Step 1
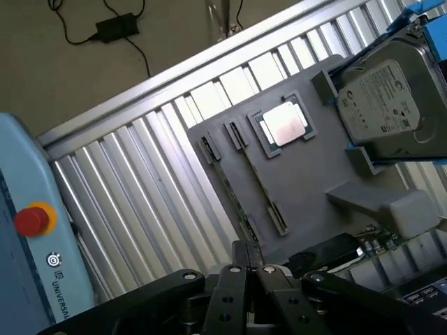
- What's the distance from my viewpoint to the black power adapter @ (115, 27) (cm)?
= 114.3
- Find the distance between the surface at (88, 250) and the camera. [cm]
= 34.3
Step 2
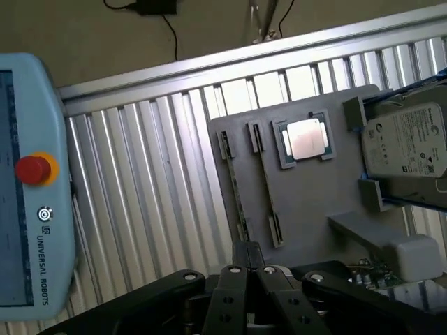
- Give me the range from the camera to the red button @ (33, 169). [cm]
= 27.3
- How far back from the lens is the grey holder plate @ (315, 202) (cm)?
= 32.8
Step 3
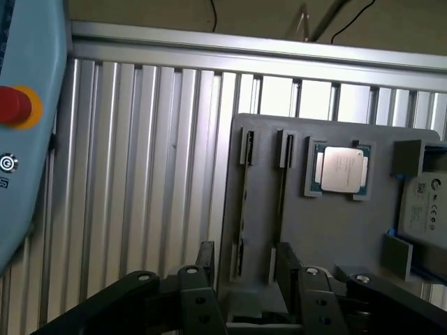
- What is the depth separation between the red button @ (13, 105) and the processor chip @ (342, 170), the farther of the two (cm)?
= 4.4
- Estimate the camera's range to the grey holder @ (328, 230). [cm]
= 27.4
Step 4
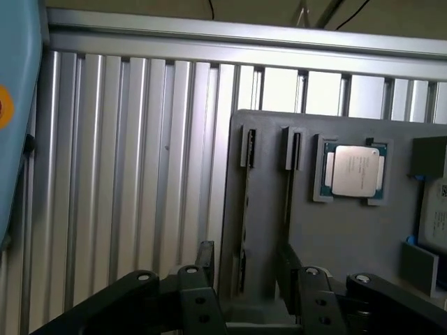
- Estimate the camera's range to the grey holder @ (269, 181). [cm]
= 24.3
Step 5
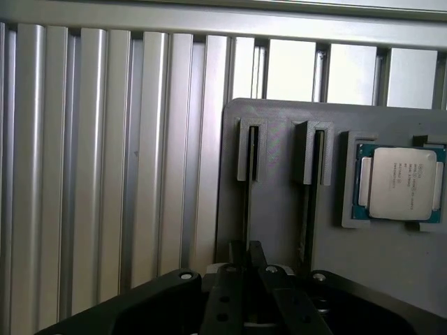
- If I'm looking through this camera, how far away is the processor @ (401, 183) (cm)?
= 15.9
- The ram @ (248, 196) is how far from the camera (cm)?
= 15.5
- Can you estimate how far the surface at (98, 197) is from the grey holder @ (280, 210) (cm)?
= 11.9
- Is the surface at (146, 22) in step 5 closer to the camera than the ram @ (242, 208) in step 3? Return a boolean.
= True
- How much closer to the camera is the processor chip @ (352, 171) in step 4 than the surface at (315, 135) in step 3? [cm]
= 4.0
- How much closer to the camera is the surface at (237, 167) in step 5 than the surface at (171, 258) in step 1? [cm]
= 19.0
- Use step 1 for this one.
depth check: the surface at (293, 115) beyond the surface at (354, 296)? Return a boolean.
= True
